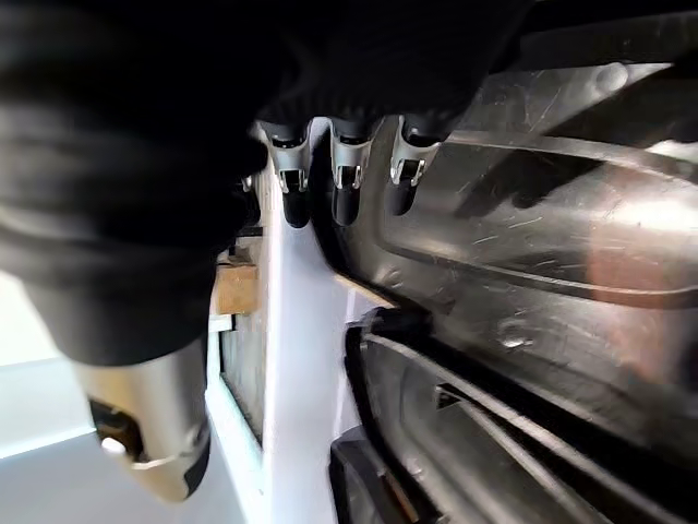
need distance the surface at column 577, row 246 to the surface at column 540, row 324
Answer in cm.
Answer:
4.0cm.
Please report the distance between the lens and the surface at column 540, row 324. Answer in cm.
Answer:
16.4cm.
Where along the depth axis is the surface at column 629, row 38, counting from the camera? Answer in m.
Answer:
0.120m.
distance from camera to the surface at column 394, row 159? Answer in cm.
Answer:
13.7cm.
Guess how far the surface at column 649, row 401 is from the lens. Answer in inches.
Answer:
5.3in.
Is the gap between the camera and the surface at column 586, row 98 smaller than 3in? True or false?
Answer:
False.
